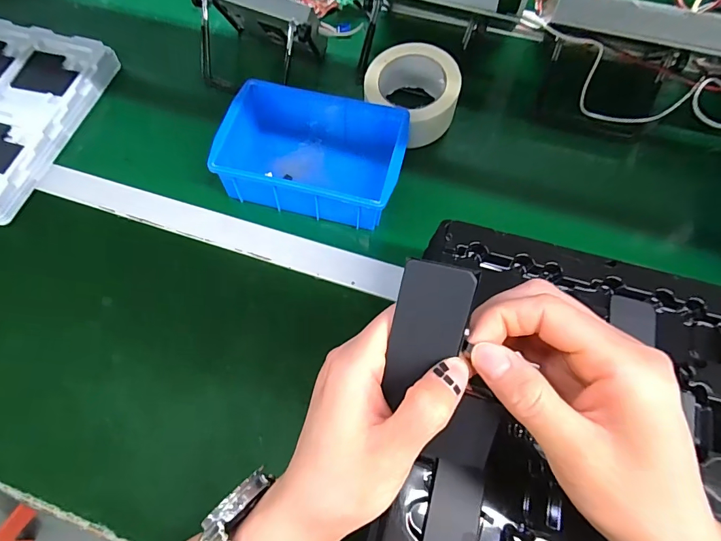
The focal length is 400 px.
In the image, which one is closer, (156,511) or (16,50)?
(156,511)

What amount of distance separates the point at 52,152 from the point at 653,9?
2.361 feet

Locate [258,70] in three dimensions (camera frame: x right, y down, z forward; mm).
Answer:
(-161, -309, 631)

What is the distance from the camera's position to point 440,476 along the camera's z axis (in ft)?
0.855

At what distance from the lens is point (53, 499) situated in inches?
13.48

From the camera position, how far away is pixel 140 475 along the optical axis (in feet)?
1.178

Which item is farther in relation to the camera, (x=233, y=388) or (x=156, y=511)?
(x=233, y=388)

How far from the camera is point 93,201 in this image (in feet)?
1.567

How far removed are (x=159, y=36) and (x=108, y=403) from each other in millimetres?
522

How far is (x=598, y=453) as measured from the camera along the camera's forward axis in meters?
0.165

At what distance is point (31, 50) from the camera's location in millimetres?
537

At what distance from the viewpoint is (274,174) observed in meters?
0.492

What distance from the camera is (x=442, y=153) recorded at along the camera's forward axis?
0.541 metres

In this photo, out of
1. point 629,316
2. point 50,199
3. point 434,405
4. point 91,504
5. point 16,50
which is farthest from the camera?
point 16,50

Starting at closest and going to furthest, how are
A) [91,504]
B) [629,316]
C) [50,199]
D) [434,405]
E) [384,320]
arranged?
[434,405], [384,320], [629,316], [91,504], [50,199]

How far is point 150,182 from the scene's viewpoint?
50.2 centimetres

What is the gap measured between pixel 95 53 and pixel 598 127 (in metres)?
0.666

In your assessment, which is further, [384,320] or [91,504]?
[91,504]

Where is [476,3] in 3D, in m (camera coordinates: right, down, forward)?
(0.133, -0.311, 0.499)

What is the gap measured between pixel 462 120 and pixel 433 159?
0.242 feet

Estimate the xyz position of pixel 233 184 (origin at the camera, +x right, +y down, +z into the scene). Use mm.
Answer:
(-144, -95, 446)

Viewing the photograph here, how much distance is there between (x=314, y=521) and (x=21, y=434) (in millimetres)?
374

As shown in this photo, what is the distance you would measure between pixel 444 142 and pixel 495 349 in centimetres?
41.6
